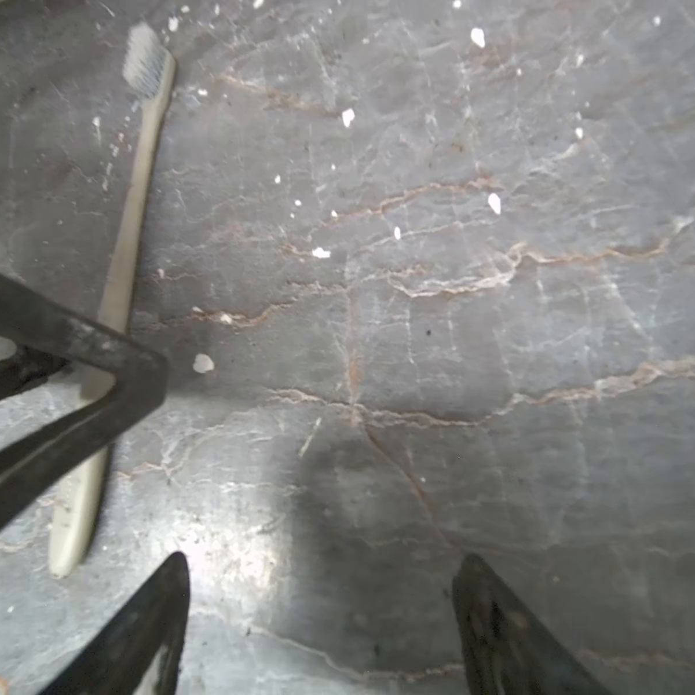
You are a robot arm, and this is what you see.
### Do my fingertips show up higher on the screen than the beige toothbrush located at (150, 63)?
no

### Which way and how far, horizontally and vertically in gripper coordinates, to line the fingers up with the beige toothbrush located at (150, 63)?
left by 72 millimeters / up by 113 millimeters

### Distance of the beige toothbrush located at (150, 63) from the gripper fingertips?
181 millimeters

